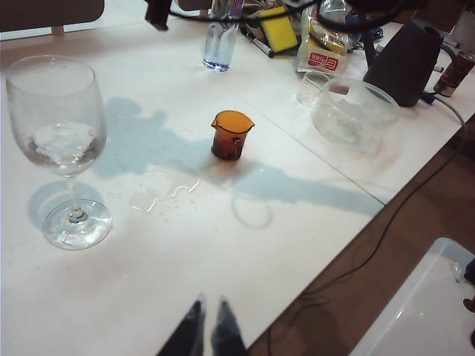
The physical length of the cup at [231, 125] comes to roughly 0.08 m.
From the viewpoint of this photo, the cup at [231, 125] is 0.53 m away.
Measured across, the cup at [231, 125] comes to 0.05 m.
